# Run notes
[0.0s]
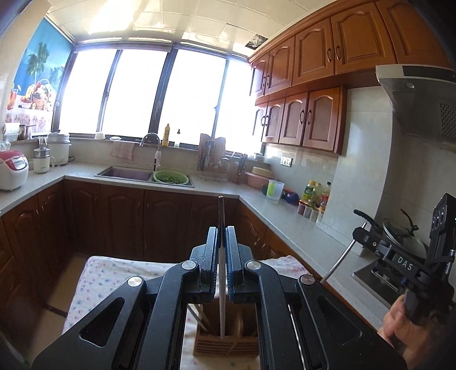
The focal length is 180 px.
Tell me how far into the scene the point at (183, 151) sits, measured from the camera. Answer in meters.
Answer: 1.69 m
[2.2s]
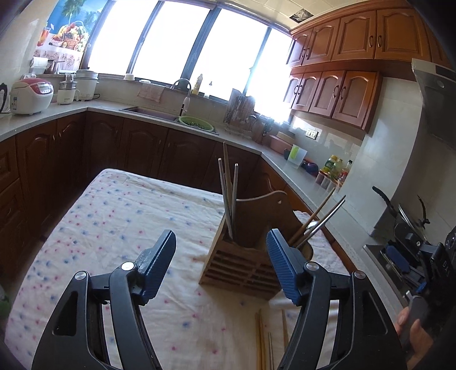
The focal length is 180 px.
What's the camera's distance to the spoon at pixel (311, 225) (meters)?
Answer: 0.26 m
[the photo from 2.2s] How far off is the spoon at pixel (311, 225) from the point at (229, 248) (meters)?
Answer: 0.14 m
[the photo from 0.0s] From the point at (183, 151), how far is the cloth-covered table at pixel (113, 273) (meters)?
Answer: 1.42 m
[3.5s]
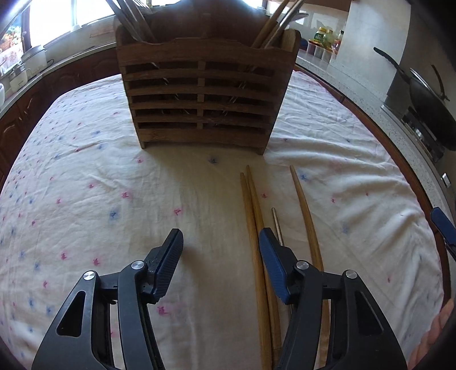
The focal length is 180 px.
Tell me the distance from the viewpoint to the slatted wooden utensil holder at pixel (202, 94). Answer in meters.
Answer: 0.13 m
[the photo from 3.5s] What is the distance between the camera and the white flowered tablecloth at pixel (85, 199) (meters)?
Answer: 0.13 m
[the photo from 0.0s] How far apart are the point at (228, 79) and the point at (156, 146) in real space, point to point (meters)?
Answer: 1.14 m
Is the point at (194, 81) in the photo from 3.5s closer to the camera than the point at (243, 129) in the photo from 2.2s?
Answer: Yes
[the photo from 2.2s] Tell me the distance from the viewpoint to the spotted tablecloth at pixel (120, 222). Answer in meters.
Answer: 0.32 m
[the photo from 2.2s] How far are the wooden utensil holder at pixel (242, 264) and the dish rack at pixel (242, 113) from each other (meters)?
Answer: 1.47 m
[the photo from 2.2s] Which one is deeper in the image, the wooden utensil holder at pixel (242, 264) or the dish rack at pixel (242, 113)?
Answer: The dish rack
